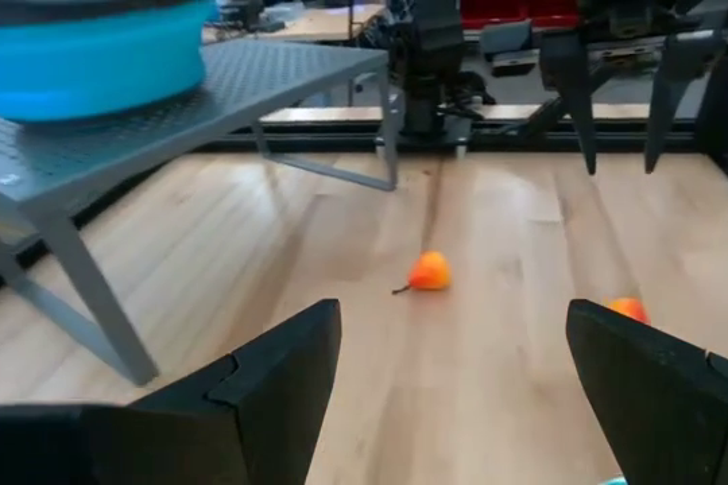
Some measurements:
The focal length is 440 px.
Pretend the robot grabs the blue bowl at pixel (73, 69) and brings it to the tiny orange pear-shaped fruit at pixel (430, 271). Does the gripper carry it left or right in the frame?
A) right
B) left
A
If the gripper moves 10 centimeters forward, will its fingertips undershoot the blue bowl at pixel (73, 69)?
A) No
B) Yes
B
